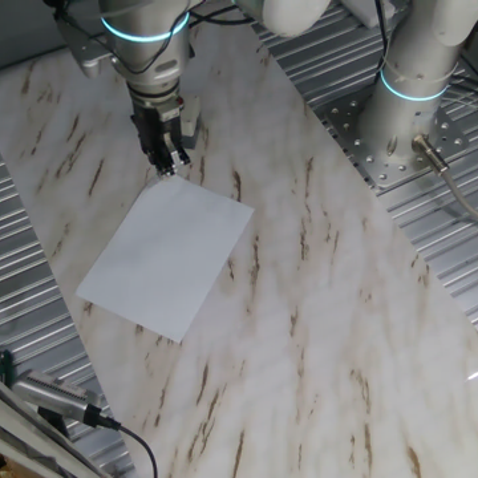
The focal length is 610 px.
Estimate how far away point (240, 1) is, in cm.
66.5
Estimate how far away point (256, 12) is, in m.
0.653
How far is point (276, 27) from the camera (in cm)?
65.1
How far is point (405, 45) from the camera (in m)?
1.005
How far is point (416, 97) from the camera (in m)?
1.082
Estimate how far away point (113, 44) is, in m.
0.708
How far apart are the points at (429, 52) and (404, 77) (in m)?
0.073
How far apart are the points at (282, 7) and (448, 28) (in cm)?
41.4
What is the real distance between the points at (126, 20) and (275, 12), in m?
0.162
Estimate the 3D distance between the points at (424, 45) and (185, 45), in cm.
43.8
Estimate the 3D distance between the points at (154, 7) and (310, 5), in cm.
16.4
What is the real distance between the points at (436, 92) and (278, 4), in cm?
54.4
